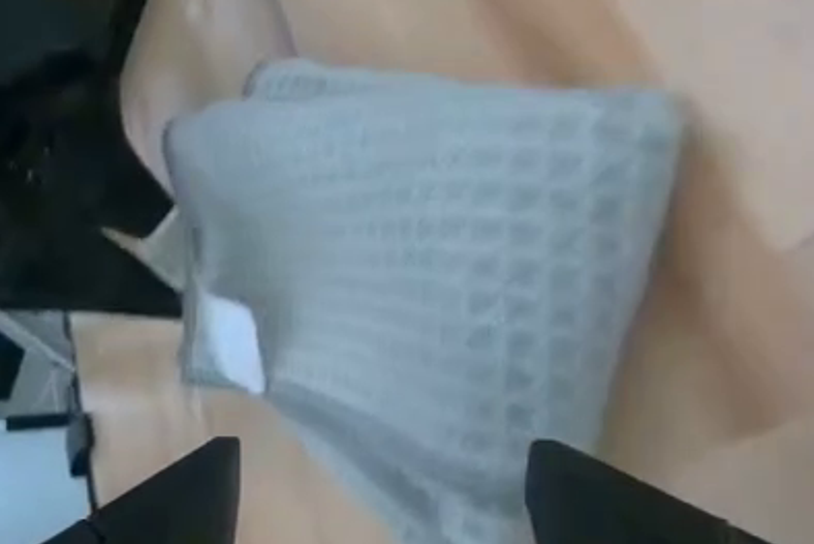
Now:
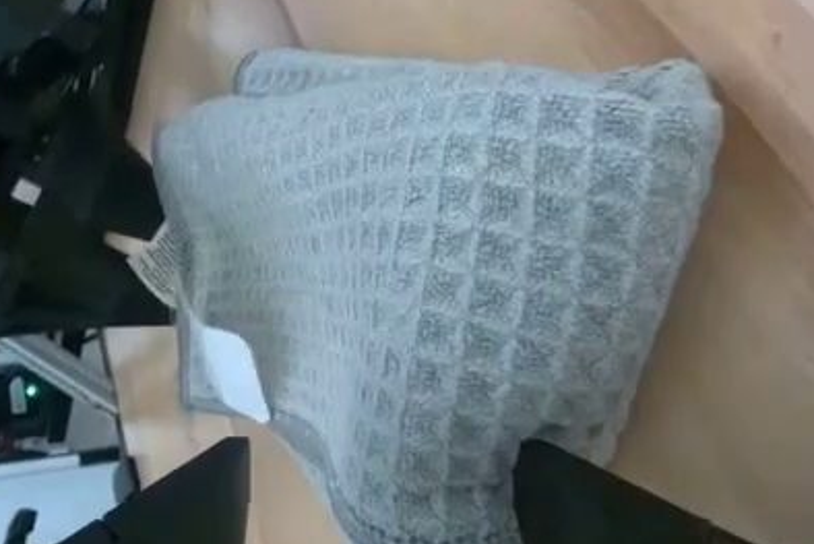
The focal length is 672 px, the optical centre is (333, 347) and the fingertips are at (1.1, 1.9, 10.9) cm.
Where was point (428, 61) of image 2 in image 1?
[432, 75]
